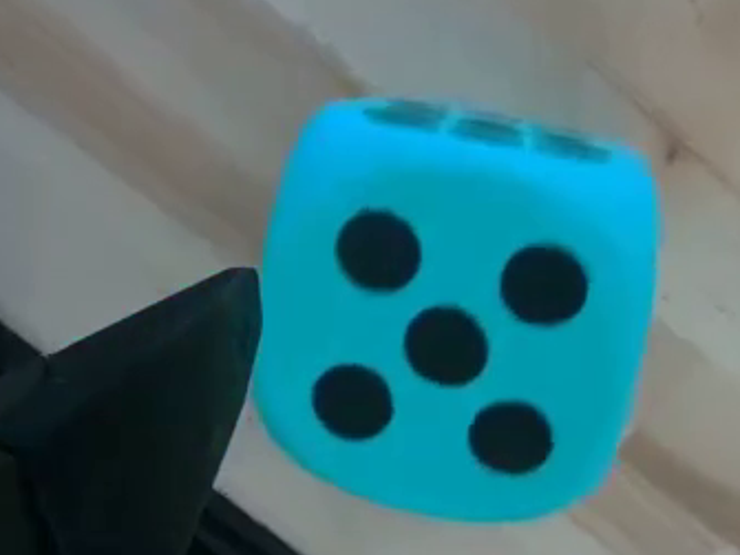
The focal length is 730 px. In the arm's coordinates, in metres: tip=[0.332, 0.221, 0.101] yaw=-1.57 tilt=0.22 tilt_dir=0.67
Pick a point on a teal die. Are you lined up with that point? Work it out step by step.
Teal die: at (458, 277)
Where the gripper would land: (550, 248)
Gap right in the picture ≈ -0.017 m
Gap up in the picture ≈ -0.007 m
Picture right, in the arm's axes = (cos(yaw), sin(yaw)) = (cos(-1.57), sin(-1.57)) = (0.001, -1.000)
Picture up, in the arm's axes = (-sin(yaw), cos(yaw)) = (1.000, 0.001)
Move = gap right × picture right + gap up × picture up = -0.017 × (0.001, -1.000) + (-0.007) × (1.000, 0.001) = (-0.007, 0.017) m
New position = tip + move = (0.332, 0.221) + (-0.007, 0.017) = (0.325, 0.238) m
Distance to move = √((-0.007)² + 0.017²) = 0.018 m
Lined up (within 0.02 m)? 0.018 < 0.02, so yes
